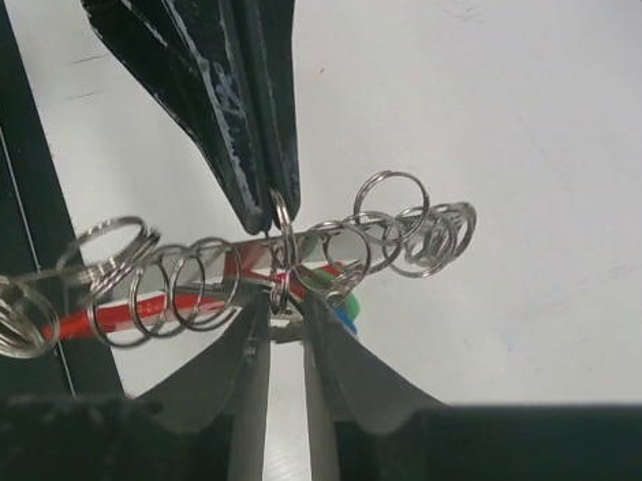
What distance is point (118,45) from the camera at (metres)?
0.139 m.
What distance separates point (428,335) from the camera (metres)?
0.446 m.
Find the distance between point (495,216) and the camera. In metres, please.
0.506 m.
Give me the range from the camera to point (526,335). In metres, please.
0.462 m.
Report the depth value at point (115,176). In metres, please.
0.451 m.
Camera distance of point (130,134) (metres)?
0.470 m.
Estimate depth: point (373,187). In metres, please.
0.495 m.
